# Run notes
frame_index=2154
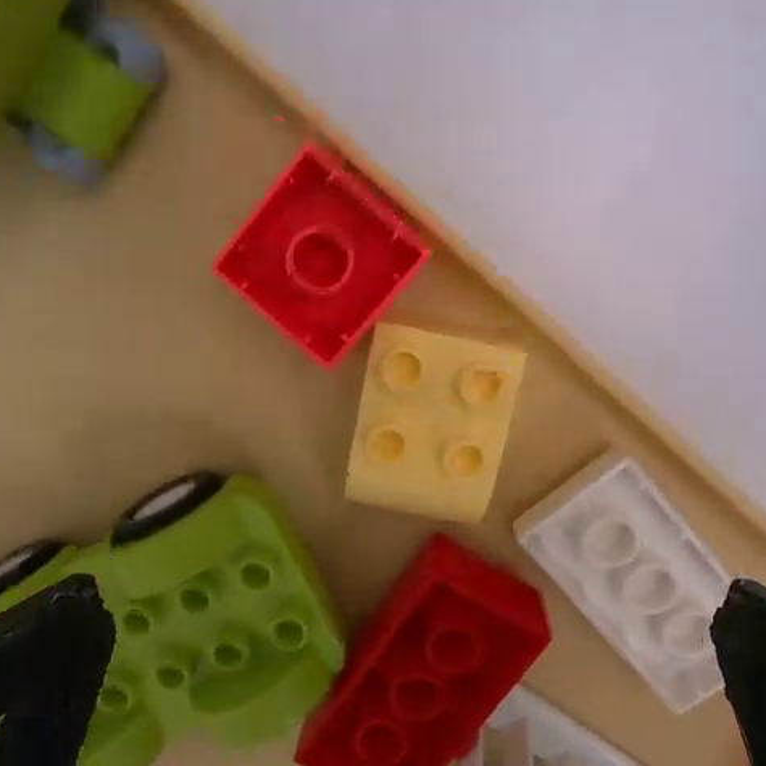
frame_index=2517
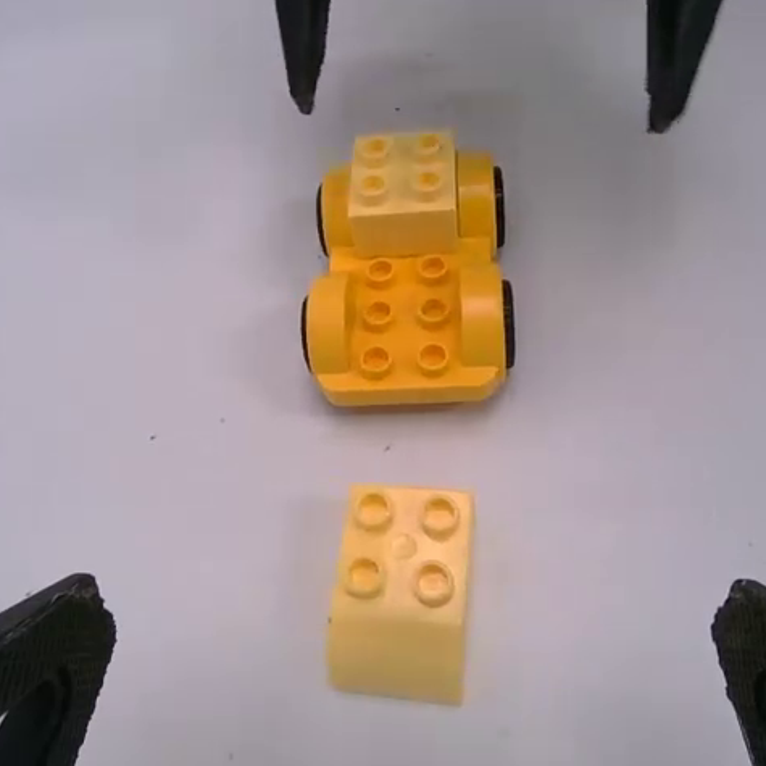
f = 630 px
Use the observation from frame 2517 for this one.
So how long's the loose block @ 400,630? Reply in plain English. I'd guess 2.0 inches.
